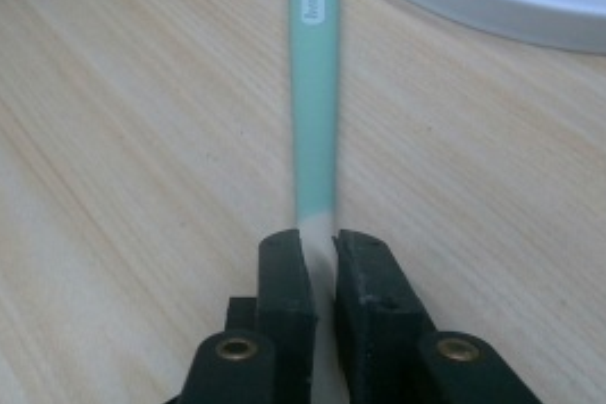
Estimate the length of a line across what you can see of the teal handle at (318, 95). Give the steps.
True size ≈ 1.3 cm
Edge pixels: (291, 95), (337, 95)
Size in pixels = 337 − 291 = 46 px
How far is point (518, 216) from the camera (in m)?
0.121
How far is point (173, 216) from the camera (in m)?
0.129
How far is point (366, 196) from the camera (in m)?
0.127
